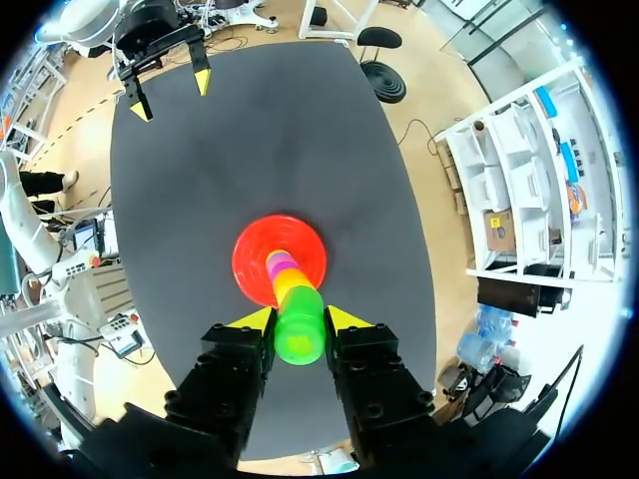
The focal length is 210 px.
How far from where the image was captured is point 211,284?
1.187ft

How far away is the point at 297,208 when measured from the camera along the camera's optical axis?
0.39m

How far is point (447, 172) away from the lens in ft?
4.16

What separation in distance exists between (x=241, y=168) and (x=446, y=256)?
144.9 centimetres

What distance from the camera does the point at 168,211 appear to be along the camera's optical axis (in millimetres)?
350

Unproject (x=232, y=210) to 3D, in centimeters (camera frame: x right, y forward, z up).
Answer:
(-13.9, 37.3, 4.3)

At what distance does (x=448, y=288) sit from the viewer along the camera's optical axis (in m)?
1.26

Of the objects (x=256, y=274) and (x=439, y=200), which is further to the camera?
(x=439, y=200)

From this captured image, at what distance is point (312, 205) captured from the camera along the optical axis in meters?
0.40

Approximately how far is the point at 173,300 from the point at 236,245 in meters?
0.18

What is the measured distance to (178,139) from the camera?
0.35 m

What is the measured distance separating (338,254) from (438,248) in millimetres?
1190

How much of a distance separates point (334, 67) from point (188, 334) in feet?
2.33

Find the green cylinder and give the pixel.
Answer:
(300, 335)

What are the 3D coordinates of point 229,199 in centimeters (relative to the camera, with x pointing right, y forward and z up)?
(-14.6, 37.2, 6.4)

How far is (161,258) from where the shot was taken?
34.6cm

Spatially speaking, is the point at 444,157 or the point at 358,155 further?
the point at 444,157

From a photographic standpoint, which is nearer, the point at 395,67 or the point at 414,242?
the point at 414,242
